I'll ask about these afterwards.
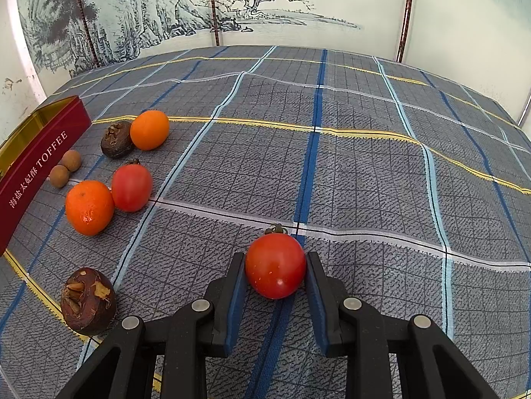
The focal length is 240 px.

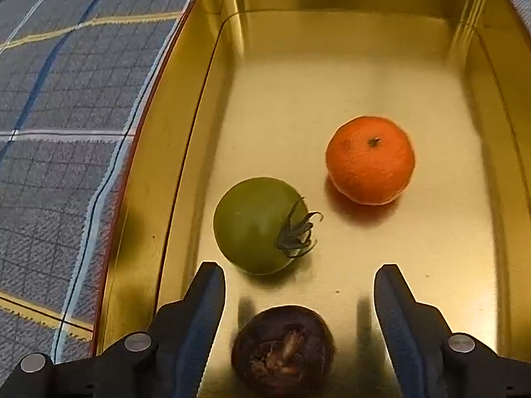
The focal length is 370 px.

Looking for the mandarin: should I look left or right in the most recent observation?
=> right
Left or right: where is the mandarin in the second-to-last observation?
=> left
